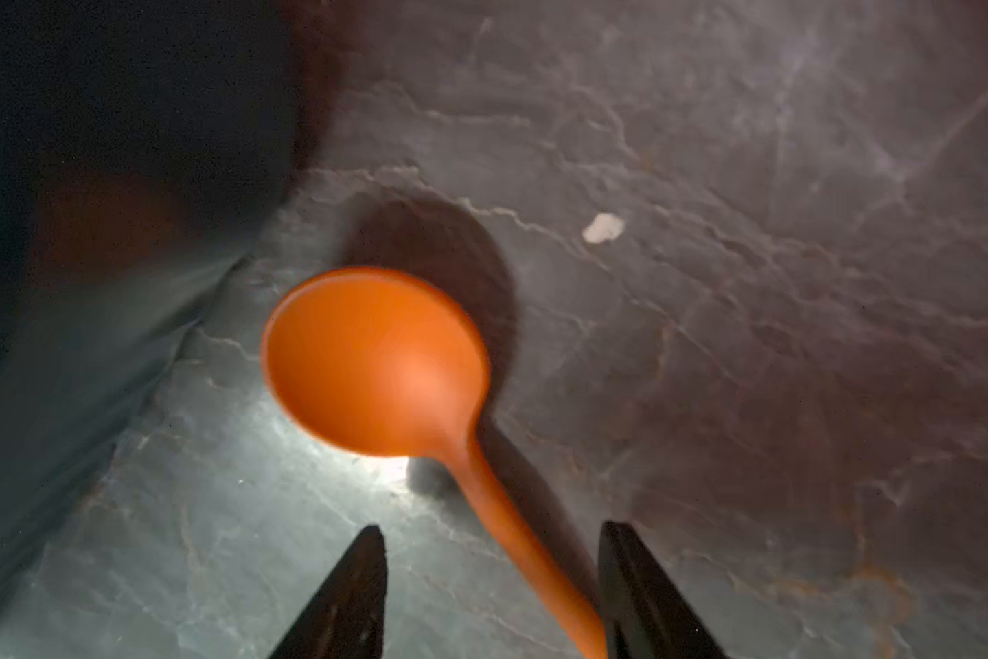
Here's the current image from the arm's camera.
Straight-line distance, gripper fingertips to the orange spoon? Tell me briefly.
About 46 millimeters from the orange spoon.
